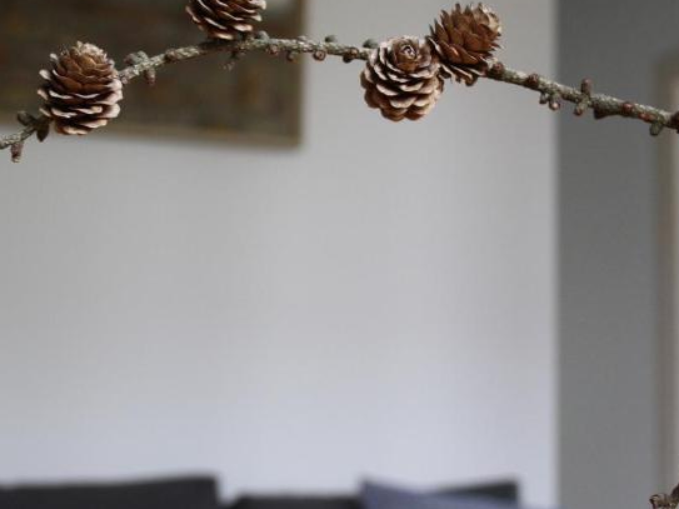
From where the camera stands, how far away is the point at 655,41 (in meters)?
5.21

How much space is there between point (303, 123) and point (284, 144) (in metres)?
0.10

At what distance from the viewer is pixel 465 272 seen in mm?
3779

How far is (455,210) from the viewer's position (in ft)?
12.4

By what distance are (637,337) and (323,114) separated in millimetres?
2126

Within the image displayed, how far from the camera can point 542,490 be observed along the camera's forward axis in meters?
3.87

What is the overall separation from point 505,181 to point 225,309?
90 cm

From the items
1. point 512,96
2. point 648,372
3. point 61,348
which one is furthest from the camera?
point 648,372

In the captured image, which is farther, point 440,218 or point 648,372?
point 648,372

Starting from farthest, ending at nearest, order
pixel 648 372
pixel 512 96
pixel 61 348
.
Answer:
pixel 648 372, pixel 512 96, pixel 61 348

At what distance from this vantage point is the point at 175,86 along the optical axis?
345cm

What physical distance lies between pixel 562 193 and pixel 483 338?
206 centimetres

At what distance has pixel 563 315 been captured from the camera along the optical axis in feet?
18.8

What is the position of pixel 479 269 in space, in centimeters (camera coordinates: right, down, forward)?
(38, 4, 380)

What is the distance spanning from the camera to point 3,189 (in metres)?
3.28

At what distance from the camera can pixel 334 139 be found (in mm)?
3647

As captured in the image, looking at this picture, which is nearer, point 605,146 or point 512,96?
point 512,96

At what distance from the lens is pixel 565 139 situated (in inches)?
227

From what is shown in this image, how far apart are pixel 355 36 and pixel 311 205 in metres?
0.48

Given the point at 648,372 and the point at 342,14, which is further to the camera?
the point at 648,372

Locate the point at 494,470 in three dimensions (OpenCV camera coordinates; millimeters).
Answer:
(418, 586, 3809)

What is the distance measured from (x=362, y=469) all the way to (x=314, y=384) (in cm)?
26

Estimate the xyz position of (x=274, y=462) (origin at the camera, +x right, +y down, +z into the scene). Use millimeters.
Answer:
(-166, 529, 3544)
